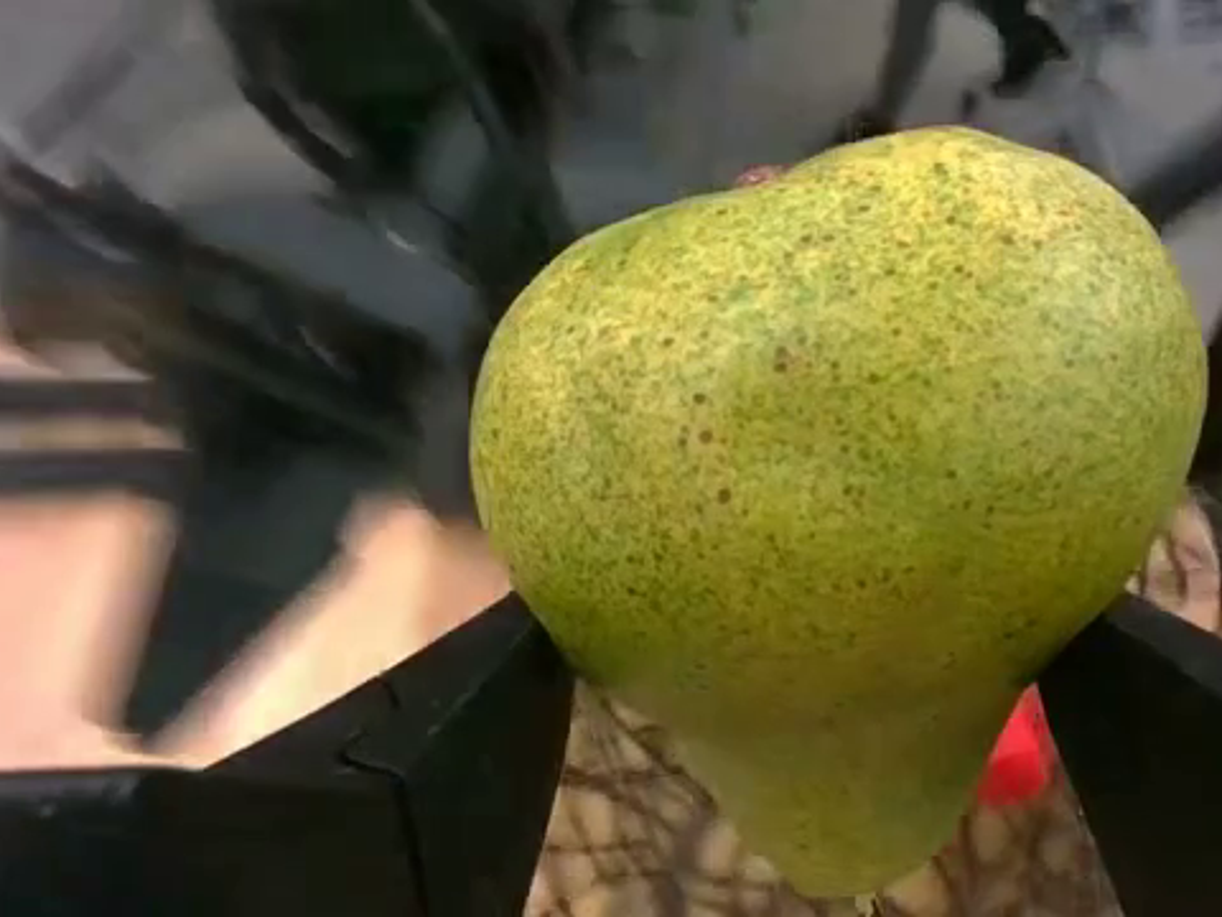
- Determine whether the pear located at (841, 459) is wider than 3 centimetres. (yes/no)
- Yes
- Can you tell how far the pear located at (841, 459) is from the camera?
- 2.8 inches
